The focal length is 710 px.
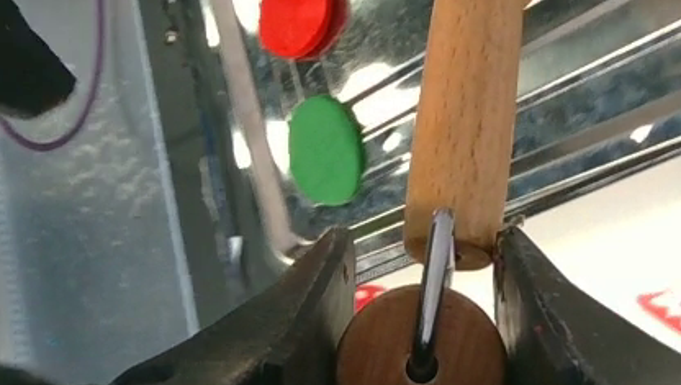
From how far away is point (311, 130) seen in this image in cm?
42.8

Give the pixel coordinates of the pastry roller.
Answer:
[473, 82]

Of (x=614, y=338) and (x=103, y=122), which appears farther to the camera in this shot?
(x=103, y=122)

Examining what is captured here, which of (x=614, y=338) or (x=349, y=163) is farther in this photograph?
(x=349, y=163)

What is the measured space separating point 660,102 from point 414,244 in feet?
0.59

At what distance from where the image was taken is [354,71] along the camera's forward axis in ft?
1.33

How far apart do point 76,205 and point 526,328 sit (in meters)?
0.64

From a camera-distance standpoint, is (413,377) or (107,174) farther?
(107,174)

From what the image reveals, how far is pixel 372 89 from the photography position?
0.40 metres

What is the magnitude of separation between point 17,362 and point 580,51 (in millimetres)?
730

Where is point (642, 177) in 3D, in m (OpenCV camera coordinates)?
(0.126, -0.006, 0.281)

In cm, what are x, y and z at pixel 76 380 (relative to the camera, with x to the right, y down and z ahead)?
(-24.5, 17.6, 70.9)

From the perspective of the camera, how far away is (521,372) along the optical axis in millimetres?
108

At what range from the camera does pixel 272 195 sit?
1.531ft

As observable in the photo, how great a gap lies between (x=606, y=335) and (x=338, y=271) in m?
0.05

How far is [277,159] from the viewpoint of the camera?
1.513 ft

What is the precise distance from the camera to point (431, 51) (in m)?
0.17

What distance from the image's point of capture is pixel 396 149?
386mm
